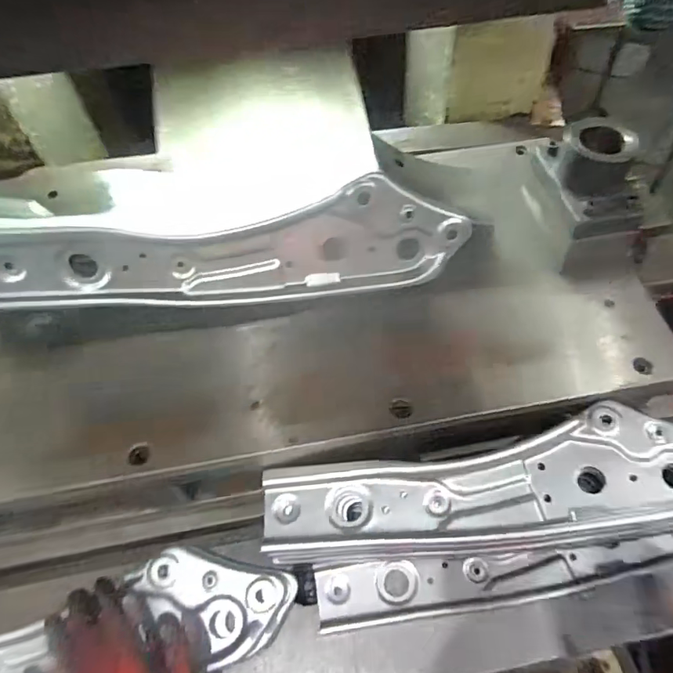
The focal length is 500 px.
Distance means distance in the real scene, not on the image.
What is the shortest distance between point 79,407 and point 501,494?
1.446ft

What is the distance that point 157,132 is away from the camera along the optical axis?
3.850 feet

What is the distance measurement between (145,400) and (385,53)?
919mm

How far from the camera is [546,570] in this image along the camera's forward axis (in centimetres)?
48.8

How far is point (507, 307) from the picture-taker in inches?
21.92

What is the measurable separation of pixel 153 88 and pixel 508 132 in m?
0.775

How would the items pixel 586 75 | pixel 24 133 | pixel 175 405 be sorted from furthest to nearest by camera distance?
pixel 586 75
pixel 24 133
pixel 175 405

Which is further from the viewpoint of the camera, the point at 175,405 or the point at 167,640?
the point at 175,405

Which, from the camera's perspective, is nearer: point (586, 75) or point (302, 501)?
point (302, 501)

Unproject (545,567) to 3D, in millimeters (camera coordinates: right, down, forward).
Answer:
(214, 237, 491)

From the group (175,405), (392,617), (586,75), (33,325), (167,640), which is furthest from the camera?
(586,75)

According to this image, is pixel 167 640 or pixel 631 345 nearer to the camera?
pixel 167 640

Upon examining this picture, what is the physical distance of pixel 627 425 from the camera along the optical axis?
46.2cm

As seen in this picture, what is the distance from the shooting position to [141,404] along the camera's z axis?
0.578 meters

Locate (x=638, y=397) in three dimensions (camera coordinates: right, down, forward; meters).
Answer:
(0.316, 0.064, 0.504)

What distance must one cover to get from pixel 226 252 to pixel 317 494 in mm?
245

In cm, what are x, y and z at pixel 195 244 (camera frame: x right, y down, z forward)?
(-12.8, -8.4, 47.7)

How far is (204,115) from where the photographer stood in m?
1.198

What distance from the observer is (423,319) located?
0.591m

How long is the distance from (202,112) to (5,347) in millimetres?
849

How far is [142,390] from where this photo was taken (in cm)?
58.1

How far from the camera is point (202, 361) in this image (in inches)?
23.68

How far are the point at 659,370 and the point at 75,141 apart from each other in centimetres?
102.5
